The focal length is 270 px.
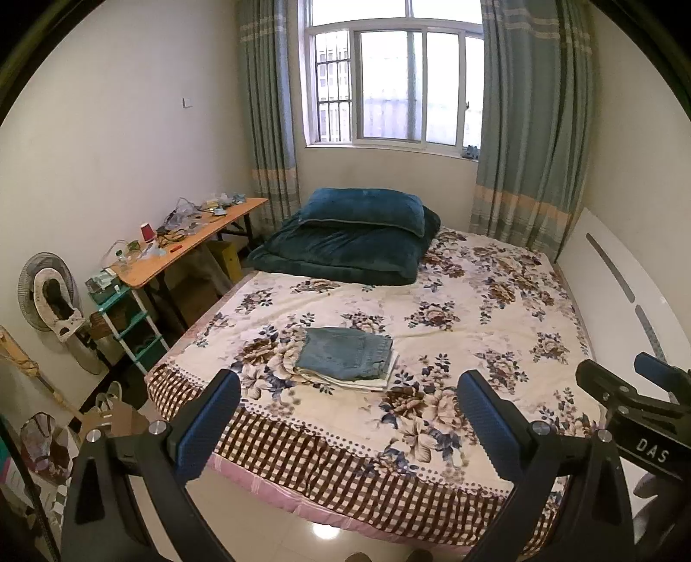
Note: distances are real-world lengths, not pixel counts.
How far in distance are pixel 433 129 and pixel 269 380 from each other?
192.4cm

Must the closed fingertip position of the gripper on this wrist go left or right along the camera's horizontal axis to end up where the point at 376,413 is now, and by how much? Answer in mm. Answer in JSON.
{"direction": "right", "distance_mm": 87}

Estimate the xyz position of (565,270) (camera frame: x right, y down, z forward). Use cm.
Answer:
(144.8, -15.1, 132.4)

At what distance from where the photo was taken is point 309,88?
1.68 m

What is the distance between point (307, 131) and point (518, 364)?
7.094 feet

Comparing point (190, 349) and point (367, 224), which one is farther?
point (367, 224)

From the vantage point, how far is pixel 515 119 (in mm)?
1174

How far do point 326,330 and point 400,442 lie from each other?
44.9 centimetres

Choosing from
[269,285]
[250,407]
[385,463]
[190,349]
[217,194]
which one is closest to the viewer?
[385,463]

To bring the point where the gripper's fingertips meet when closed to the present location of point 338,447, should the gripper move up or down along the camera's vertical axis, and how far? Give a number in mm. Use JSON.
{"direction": "down", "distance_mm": 390}

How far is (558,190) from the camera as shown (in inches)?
49.56

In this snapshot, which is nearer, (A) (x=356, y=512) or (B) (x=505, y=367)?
(A) (x=356, y=512)

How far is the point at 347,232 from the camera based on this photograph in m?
1.30

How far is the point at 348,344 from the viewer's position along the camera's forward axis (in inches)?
34.16

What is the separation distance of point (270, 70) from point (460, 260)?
196.1 centimetres

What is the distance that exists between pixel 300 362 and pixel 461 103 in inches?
75.65

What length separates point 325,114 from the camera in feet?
6.22

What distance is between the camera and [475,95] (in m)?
1.32

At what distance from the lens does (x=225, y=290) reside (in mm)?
1842

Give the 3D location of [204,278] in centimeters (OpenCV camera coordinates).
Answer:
(-104.7, -10.9, 174.3)

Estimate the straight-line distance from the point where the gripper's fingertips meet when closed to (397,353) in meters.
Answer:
0.82

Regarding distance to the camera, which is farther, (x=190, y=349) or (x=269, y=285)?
(x=269, y=285)

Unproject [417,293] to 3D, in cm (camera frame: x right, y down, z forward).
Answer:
(31.7, -0.1, 118.4)

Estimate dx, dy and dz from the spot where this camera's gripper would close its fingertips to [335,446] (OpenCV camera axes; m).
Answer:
(-0.034, 0.388, 0.520)

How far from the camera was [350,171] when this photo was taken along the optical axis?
1952 mm

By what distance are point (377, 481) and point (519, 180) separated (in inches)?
71.95

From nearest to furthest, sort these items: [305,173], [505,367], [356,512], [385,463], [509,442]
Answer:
[509,442] → [356,512] → [385,463] → [505,367] → [305,173]
